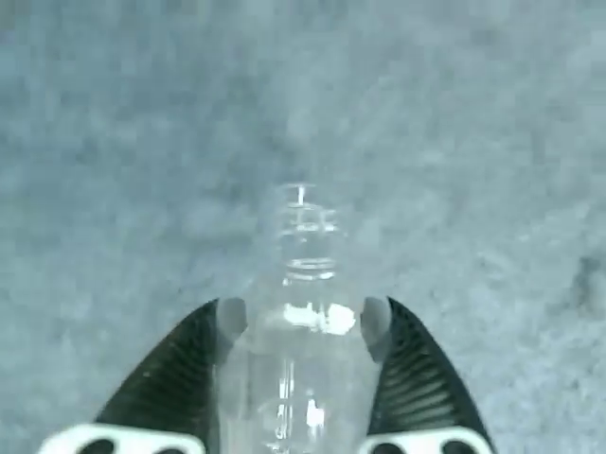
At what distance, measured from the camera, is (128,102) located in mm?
117

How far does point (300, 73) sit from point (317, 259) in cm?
5.5

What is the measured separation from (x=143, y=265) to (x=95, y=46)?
0.204ft

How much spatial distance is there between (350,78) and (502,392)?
0.438 feet

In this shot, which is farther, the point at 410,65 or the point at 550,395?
the point at 550,395

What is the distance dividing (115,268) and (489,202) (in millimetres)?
122

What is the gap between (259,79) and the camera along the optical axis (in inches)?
4.75

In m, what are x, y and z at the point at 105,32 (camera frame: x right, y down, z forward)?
(-0.054, -0.051, 0.111)

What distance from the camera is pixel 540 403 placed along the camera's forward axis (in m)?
0.17

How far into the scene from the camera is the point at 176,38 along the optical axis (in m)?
0.11

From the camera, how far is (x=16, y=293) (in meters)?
0.13

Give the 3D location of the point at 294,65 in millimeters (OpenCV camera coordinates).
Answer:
(-5, -46, 121)

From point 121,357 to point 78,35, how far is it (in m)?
0.10

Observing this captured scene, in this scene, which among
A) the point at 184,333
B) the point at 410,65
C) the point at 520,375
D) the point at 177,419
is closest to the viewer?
the point at 177,419

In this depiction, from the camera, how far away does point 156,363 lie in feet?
0.30

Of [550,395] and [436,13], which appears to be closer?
[436,13]

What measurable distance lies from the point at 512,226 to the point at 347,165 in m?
0.06

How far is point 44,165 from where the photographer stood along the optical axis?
0.389 feet

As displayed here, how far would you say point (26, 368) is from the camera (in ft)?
0.44

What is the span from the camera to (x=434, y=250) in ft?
0.48

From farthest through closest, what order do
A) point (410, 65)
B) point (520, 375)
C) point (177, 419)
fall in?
point (520, 375) → point (410, 65) → point (177, 419)

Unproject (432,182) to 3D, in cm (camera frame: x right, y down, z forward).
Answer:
(3.9, -1.5, 13.9)

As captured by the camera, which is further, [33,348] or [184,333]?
[33,348]
